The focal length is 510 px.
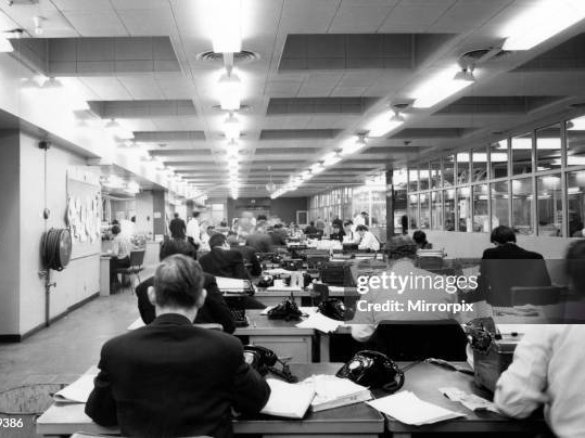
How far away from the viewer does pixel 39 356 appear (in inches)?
210

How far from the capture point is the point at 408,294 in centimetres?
301

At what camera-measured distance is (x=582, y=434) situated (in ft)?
5.40

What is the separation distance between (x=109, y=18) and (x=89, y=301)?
596 cm

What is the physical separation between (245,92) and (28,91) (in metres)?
2.51

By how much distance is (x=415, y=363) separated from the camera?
2.64 metres

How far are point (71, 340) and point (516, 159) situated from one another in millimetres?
8106

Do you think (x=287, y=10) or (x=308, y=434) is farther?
(x=287, y=10)

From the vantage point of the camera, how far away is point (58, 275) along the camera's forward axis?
23.7 ft

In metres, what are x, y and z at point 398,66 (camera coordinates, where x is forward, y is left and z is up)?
(5.43, -1.14, 1.63)

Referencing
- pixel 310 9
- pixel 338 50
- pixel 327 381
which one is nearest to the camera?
pixel 327 381

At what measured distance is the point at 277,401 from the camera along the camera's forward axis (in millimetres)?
2054

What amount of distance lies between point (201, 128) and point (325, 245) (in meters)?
3.08

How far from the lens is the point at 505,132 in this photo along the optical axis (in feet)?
31.7

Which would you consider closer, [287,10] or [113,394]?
[113,394]

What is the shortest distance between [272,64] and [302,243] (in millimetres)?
5326

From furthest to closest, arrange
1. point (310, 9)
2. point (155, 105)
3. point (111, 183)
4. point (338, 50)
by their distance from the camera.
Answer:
point (111, 183)
point (155, 105)
point (338, 50)
point (310, 9)

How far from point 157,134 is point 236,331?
7414 mm

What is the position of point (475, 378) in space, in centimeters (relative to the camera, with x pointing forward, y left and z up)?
(233, -84, -73)

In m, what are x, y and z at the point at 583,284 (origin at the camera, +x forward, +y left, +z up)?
(1.81, -1.03, -0.23)

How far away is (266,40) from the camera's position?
4618 mm

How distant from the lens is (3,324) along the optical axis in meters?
5.92

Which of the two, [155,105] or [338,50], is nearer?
[338,50]
